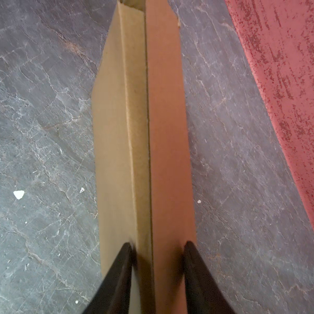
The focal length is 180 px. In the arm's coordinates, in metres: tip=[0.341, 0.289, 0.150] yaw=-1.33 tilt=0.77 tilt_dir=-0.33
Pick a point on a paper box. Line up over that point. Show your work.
Paper box: at (143, 122)
Going straight down, the gripper lands at: (153, 253)
Gap right in the image ≈ -0.010 m
Gap up in the image ≈ 0.063 m
Image right, in the arm's axes = (cos(yaw), sin(yaw)) = (cos(-1.33), sin(-1.33)) = (0.238, -0.971)
Image up, in the arm's axes = (-sin(yaw), cos(yaw)) = (0.971, 0.238)
Move = gap right · image right + gap up · image up = -0.010 · (0.238, -0.971) + 0.063 · (0.971, 0.238) = (0.059, 0.025) m
New position = tip + move = (0.341, 0.289) + (0.059, 0.025) = (0.400, 0.314) m
Distance to move = √(0.059² + 0.025²) = 0.064 m
Lined up to begin with (within 0.02 m)? 0.064 ≥ 0.02, so no
